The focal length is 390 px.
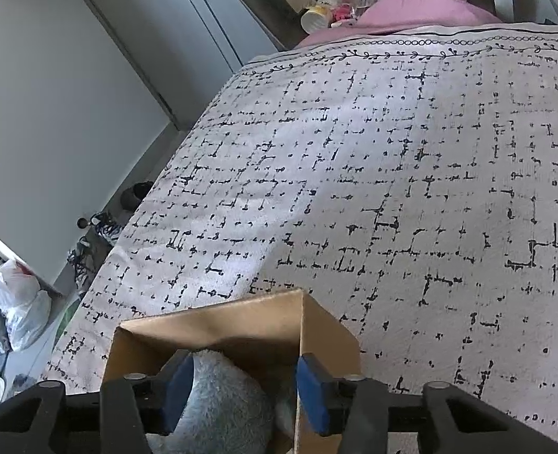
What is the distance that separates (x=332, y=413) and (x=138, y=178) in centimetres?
160.6

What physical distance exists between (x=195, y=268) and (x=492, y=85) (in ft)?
1.317

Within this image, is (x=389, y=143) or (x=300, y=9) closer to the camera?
(x=389, y=143)

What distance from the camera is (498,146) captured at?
12.95 inches

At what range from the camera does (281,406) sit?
0.244 metres

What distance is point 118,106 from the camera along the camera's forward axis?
1484 millimetres

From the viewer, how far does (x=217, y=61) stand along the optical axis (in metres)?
1.376

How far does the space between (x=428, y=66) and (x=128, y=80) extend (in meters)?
1.397

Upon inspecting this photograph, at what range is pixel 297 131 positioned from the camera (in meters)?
0.489

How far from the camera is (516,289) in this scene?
0.240 meters

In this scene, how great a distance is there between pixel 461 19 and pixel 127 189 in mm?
1263

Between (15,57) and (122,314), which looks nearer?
(122,314)

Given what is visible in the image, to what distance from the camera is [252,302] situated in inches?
8.59

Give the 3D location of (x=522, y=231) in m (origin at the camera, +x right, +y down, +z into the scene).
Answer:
(0.191, -0.001, 0.264)

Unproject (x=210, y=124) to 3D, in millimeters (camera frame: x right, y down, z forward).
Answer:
(-102, -159, 586)

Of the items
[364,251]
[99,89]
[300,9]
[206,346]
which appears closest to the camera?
[206,346]

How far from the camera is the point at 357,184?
1.258 feet

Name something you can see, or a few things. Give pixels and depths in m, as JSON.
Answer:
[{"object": "plush toy", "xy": [227, 413], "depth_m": 0.216}, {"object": "box", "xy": [211, 324], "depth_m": 0.242}]
